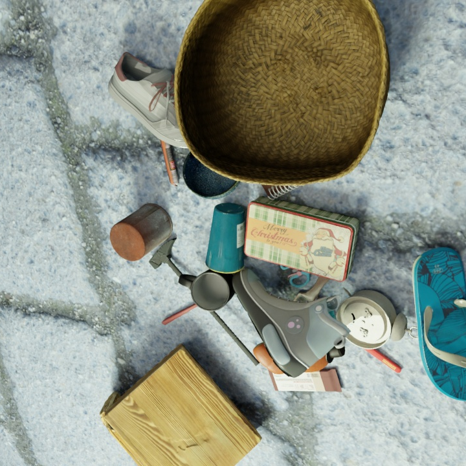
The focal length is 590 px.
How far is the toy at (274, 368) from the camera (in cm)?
116.8
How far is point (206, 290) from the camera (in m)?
1.16
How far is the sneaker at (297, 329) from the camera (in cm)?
111.3
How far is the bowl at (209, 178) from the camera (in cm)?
110.4
